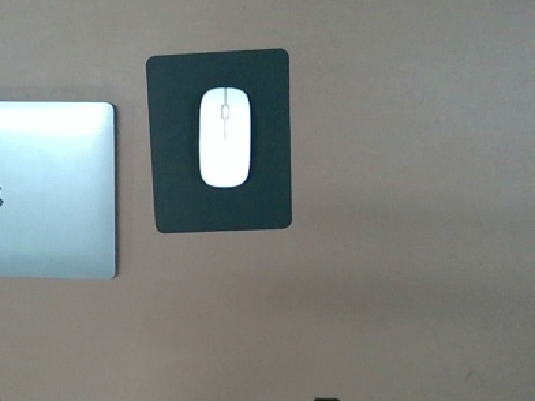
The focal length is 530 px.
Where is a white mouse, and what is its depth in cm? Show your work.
Position in the image: (227, 123)
Edges: (225, 87), (225, 187)
Span in the image = 187 − 87 = 100 px
Physical span ≈ 11.5 cm
Distance from the camera = focal length × physical span ÷ span in the image = 530 × 11.5 ÷ 100 = 61.0 cm
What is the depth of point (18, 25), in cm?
61.0
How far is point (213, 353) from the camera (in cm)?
67.4
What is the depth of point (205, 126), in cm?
61.3
